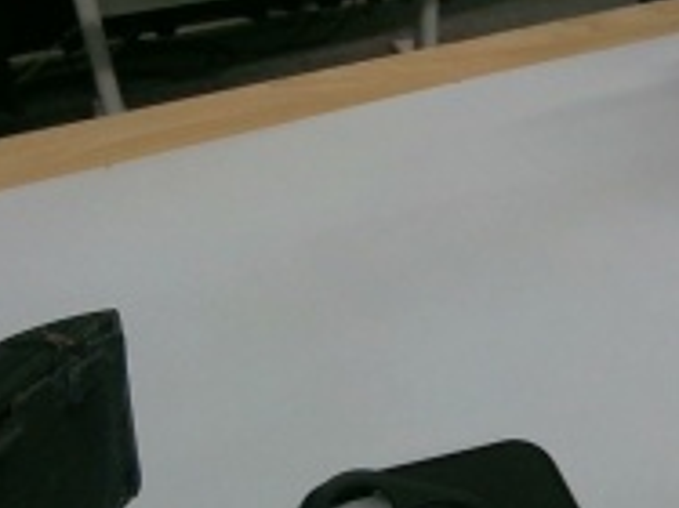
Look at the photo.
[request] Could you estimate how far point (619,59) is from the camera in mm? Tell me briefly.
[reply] 483mm from the camera.
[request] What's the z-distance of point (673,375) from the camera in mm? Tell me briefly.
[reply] About 258mm.
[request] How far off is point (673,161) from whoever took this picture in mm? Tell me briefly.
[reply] 377mm.
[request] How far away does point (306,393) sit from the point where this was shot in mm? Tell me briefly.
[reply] Close to 263mm.
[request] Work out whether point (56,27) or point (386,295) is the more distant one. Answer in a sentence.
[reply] Point (56,27) is further.
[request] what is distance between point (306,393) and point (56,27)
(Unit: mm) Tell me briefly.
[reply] Close to 1832mm.
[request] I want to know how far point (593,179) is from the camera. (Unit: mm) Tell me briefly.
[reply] 365mm, roughly.
